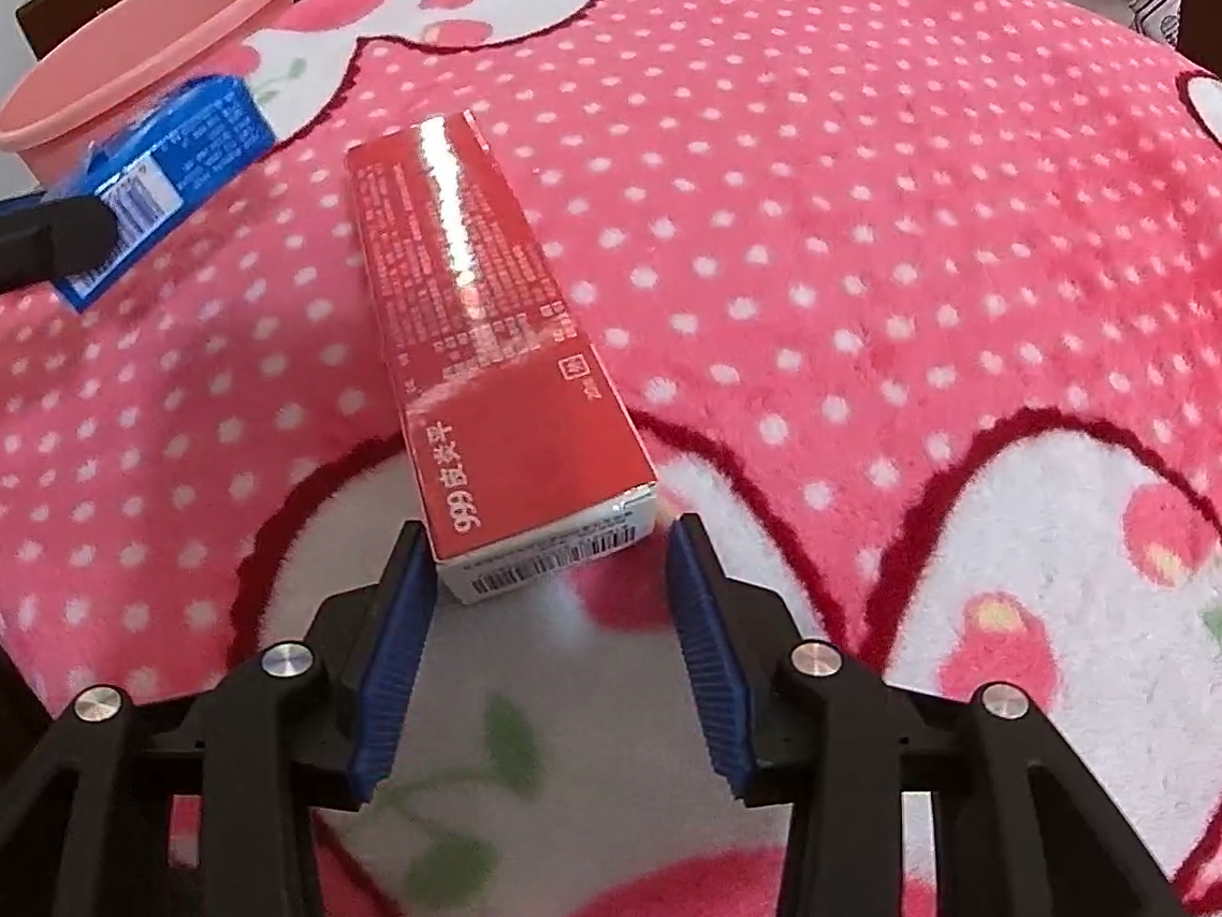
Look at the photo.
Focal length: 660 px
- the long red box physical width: 3.8 cm
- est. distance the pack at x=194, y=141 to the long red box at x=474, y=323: 9.1 cm
